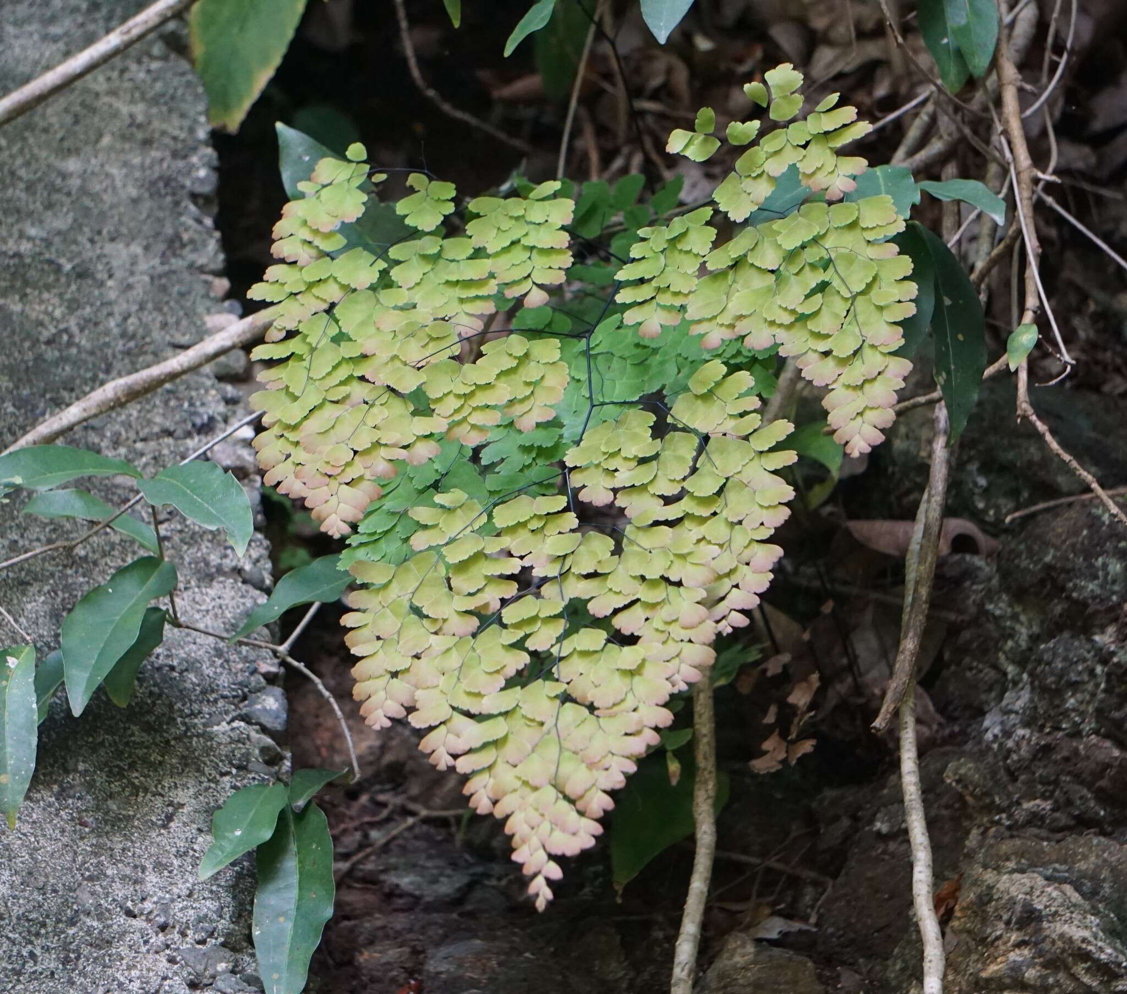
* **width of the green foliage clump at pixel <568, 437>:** 31 cm
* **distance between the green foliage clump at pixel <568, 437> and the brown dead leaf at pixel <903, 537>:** 27 cm
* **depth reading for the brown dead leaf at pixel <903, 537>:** 84 cm
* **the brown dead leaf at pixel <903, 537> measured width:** 2 cm
